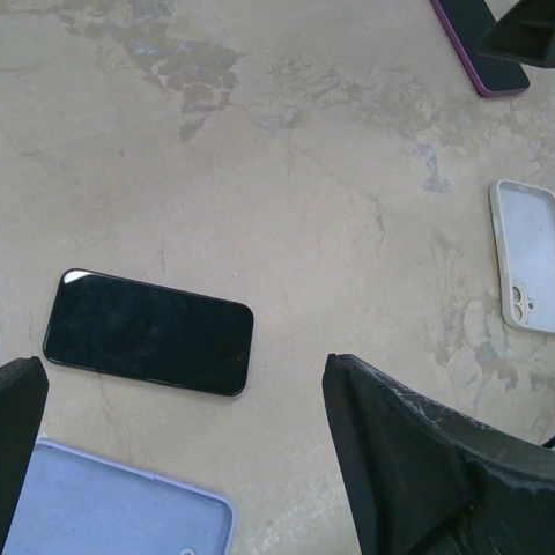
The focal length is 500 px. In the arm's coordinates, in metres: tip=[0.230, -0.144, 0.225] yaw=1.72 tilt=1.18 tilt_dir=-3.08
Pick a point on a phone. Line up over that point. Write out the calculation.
Phone: at (134, 330)
Where the gripper would land: (129, 419)
Gap right in the image ≈ 0.000 m
Gap up in the image ≈ 0.062 m
Image right, in the arm's axes = (cos(yaw), sin(yaw)) = (cos(1.72), sin(1.72)) = (-0.149, 0.989)
Image up, in the arm's axes = (-sin(yaw), cos(yaw)) = (-0.989, -0.149)
Move = gap right × image right + gap up × image up = 0.000 × (-0.149, 0.989) + 0.062 × (-0.989, -0.149) = (-0.061, -0.009) m
New position = tip + move = (0.230, -0.144) + (-0.061, -0.009) = (0.169, -0.153) m
Length of the move = √((-0.061)² + (-0.009)²) = 0.062 m
Lined up to begin with (within 0.02 m)? 0.062 ≥ 0.02, so no
